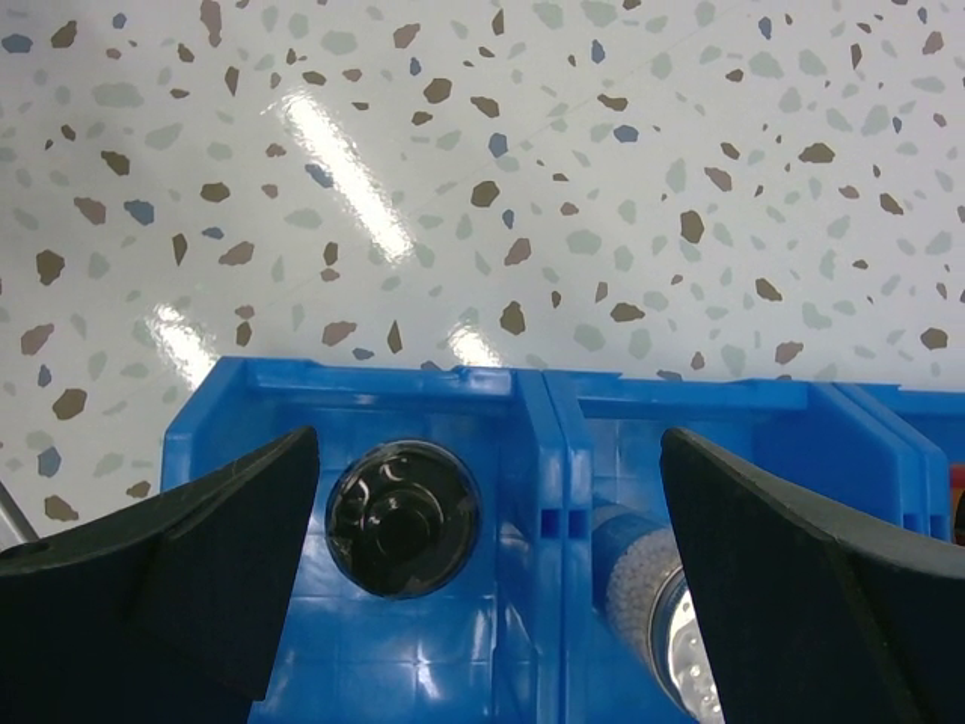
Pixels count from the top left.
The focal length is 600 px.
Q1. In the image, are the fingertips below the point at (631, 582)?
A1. No.

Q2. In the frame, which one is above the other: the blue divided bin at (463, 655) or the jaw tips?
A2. The jaw tips.

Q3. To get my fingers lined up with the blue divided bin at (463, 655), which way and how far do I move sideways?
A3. 1.5 cm to the left.

